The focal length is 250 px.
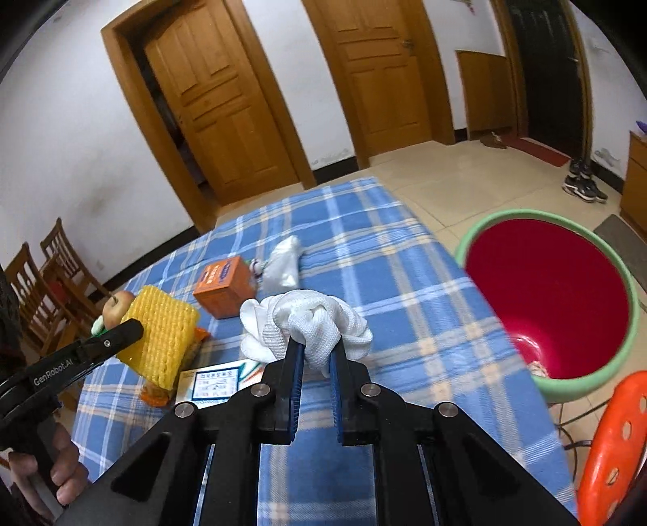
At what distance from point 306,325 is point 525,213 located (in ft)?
1.067

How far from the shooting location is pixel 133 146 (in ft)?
4.019

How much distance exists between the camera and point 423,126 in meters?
1.834

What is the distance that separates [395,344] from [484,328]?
0.072 meters

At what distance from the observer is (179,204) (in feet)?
5.333

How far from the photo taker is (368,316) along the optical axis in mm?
202

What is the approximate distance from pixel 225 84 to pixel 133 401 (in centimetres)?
202.4

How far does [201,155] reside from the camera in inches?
70.66

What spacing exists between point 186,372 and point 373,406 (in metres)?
0.183

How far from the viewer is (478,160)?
1.438 meters

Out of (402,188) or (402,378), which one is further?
(402,188)

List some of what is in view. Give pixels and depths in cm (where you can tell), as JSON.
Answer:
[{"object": "white-green carton", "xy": [214, 384], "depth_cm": 17.2}, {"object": "white plastic bag", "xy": [285, 263], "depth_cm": 25.0}, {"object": "orange box", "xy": [223, 285], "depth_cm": 22.1}, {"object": "bundled white sock", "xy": [311, 320], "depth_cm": 11.4}, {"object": "orange stool", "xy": [615, 445]}]

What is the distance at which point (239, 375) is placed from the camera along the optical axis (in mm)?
173

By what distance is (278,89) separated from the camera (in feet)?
4.241

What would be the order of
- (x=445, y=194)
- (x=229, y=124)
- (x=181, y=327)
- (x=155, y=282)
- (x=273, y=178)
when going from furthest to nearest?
1. (x=273, y=178)
2. (x=229, y=124)
3. (x=445, y=194)
4. (x=155, y=282)
5. (x=181, y=327)

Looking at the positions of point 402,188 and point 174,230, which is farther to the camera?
point 174,230

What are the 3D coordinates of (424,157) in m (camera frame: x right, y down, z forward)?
(0.837, -0.941, 1.684)

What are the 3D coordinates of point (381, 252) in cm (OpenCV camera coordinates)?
(6.5, -2.5, 25.1)
